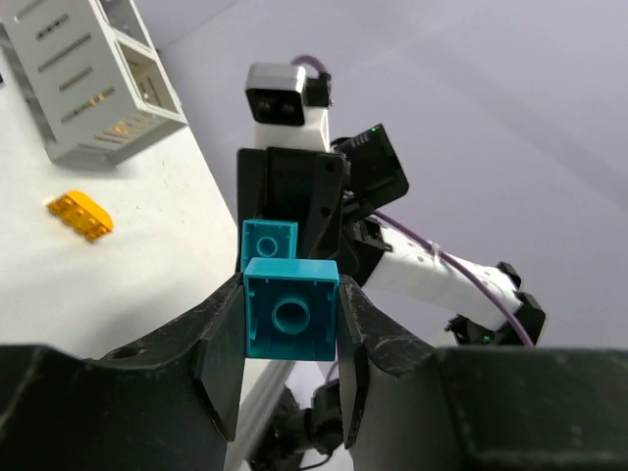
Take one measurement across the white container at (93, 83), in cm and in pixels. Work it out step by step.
True span ~ 15.1 cm
Opposite edges: (32, 91), (153, 47)
Apparent span = sqrt((153 - 32)**2 + (91 - 47)**2) = 129 px
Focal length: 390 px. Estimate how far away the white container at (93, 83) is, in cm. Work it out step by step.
Depth = focal length * true span / apparent span = 390 * 15.1 / 129 = 45.7 cm
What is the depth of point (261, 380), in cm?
67.0
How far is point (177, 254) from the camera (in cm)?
59.4
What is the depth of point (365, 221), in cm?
42.5
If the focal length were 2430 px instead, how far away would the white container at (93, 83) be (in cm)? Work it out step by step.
Depth = focal length * true span / apparent span = 2430 * 15.1 / 129 = 284.4 cm
